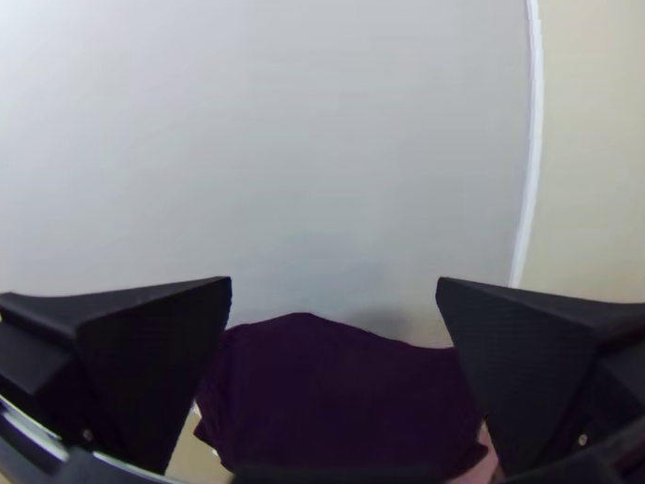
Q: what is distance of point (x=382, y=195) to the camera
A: 47.3 centimetres
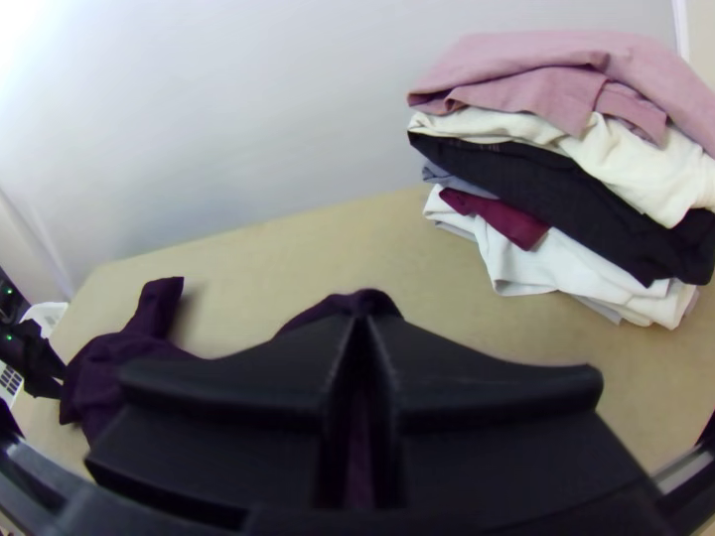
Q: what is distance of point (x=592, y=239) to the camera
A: 22.1 centimetres
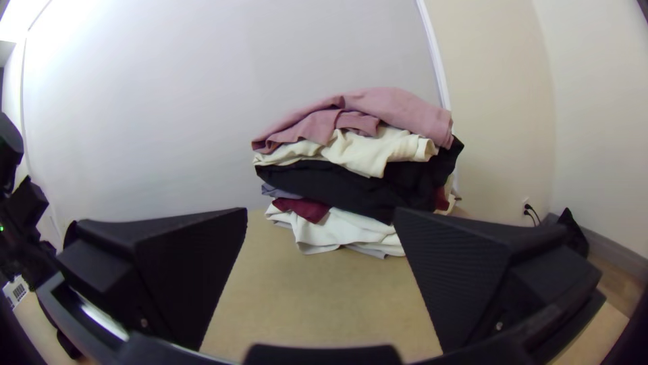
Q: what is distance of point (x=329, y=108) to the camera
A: 31.7 centimetres
